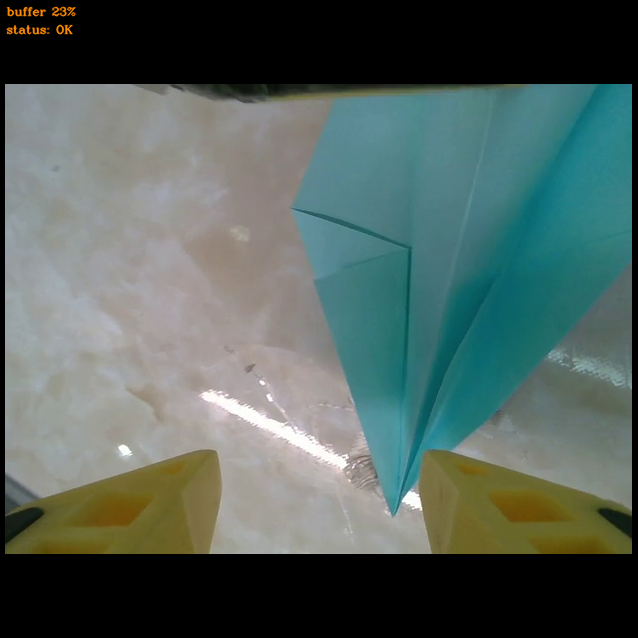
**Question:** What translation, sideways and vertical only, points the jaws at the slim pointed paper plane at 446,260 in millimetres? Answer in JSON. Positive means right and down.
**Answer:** {"right_mm": 47, "down_mm": -31}

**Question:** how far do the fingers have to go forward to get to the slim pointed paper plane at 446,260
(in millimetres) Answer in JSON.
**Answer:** {"estimate_mm": 69}

